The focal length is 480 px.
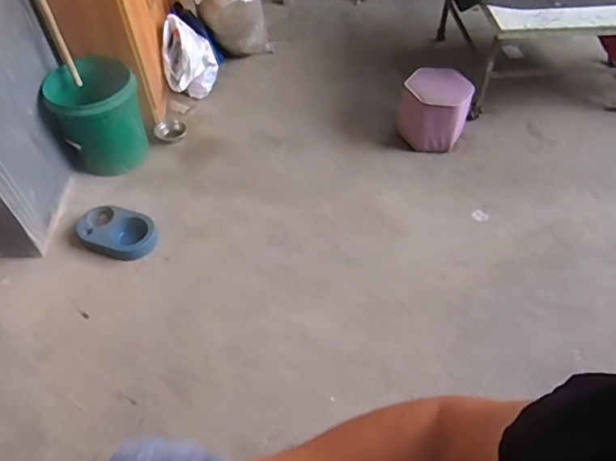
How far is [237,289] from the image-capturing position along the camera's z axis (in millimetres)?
1618

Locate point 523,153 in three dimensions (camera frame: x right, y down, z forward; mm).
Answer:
(817, -294, 1812)

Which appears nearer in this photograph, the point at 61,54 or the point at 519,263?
the point at 519,263

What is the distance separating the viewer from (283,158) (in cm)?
198.5

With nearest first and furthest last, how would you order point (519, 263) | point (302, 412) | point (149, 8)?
point (302, 412)
point (519, 263)
point (149, 8)

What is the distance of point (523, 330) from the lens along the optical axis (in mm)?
1434

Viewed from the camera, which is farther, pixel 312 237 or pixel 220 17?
pixel 220 17

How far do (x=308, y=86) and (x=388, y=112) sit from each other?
421mm

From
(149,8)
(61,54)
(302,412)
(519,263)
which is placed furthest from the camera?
(149,8)

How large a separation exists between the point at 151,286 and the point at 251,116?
93.3 cm

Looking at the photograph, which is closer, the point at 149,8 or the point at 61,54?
the point at 61,54

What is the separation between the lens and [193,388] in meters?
1.419

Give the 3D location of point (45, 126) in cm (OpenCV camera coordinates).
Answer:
(-99.0, -39.4, 181.3)

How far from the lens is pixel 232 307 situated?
157.9 cm

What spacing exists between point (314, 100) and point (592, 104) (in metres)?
1.135

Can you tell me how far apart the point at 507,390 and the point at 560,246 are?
0.538 m

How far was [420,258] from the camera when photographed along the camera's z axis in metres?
1.621

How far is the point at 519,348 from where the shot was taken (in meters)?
1.398

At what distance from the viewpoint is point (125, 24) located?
6.150ft

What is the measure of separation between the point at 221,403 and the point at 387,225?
843mm

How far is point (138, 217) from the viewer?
5.887 ft

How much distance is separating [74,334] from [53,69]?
42.29 inches

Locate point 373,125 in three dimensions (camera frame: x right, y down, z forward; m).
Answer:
(0.284, -0.454, 2.067)
